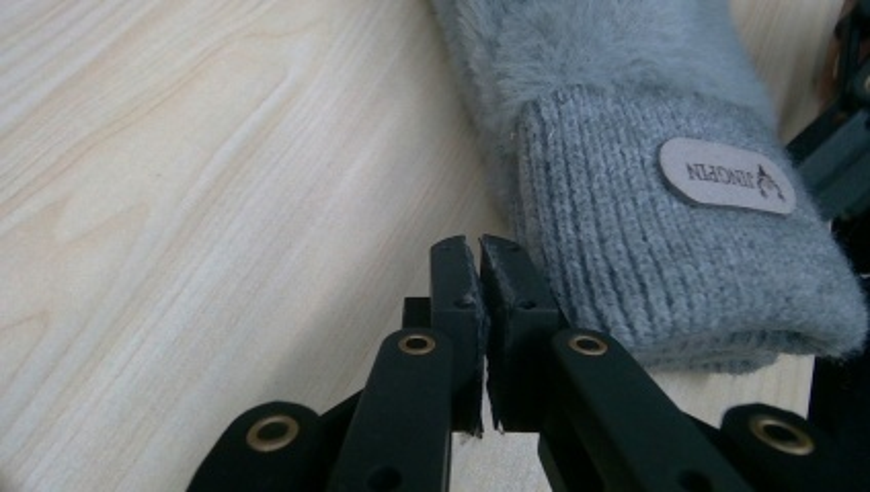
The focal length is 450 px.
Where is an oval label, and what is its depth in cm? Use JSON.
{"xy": [727, 177], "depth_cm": 10.8}
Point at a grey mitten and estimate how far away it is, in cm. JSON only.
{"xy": [657, 195], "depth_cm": 10.7}
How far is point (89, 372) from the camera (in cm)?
12.8
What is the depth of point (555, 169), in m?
0.118
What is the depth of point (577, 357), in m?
0.068
